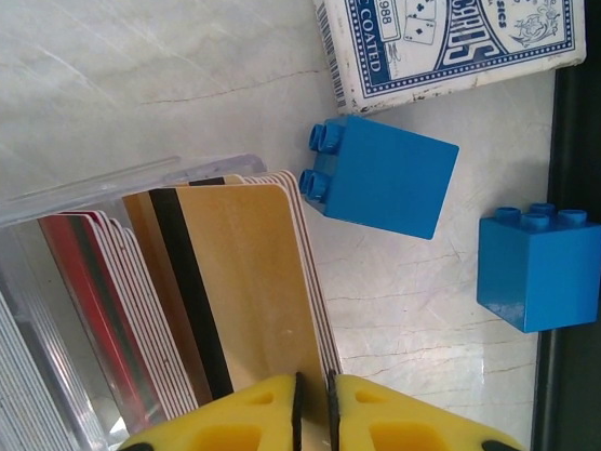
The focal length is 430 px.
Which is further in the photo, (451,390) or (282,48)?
(451,390)

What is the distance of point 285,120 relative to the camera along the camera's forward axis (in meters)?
0.155

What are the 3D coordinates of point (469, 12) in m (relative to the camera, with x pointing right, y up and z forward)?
(0.056, 0.070, 0.140)

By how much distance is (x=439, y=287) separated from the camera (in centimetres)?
18.0

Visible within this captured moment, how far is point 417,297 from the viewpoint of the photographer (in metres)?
0.180

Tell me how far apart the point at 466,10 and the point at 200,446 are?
0.147 metres

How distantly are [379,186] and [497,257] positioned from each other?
6.9cm

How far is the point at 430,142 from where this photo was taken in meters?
0.133

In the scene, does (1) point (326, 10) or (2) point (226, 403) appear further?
(1) point (326, 10)

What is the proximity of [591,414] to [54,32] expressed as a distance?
248 millimetres

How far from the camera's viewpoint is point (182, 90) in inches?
5.79

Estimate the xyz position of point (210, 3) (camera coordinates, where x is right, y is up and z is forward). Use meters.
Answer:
(-0.030, 0.074, 0.143)

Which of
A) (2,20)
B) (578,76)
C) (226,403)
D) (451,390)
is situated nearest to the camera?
(226,403)

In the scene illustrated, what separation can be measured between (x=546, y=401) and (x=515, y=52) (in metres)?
0.159

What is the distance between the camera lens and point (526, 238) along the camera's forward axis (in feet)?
0.492

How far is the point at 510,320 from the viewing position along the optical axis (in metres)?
0.162

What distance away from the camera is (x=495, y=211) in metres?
0.175

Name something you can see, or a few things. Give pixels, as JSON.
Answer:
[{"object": "orange-yellow card", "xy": [238, 284]}, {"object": "clear stand", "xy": [97, 189]}]
